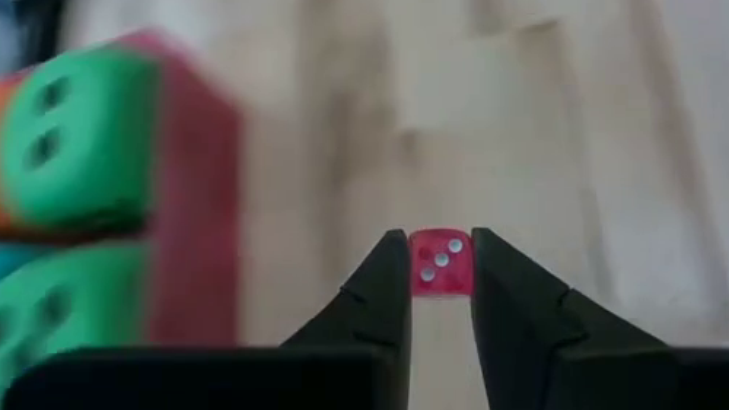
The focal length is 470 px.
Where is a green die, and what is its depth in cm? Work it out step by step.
Position in the image: (72, 153)
Endpoints: (67, 228), (82, 51)
Apparent span = sqrt((82 - 67)^2 + (228 - 51)^2) = 178 px
True span: about 8.4 cm
Depth = focal length * true span / apparent span = 470 * 8.4 / 178 = 22.2 cm
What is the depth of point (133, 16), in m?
0.343
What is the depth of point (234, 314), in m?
0.238
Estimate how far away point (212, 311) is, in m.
0.221
